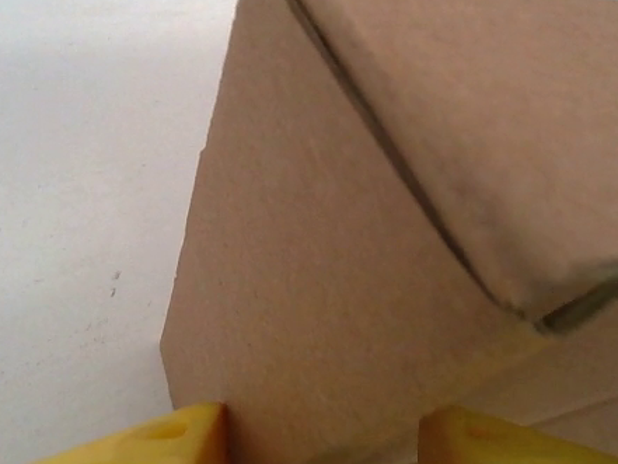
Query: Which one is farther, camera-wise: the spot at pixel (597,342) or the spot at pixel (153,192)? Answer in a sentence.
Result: Comparing the spot at pixel (597,342) with the spot at pixel (153,192), the object at greater depth is the spot at pixel (597,342).
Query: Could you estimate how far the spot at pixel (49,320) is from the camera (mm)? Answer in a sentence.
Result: The camera is separated from the spot at pixel (49,320) by 123 millimetres.
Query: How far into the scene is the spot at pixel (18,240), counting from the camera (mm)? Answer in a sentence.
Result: In this image, the depth of the spot at pixel (18,240) is roughly 130 millimetres.
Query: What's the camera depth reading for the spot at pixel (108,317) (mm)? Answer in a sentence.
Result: The spot at pixel (108,317) appears at a camera distance of 127 millimetres.
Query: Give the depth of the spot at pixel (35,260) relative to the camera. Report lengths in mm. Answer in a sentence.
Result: The range from the camera to the spot at pixel (35,260) is 129 millimetres.
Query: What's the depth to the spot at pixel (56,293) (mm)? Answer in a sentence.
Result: The distance between the lens and the spot at pixel (56,293) is 126 millimetres.
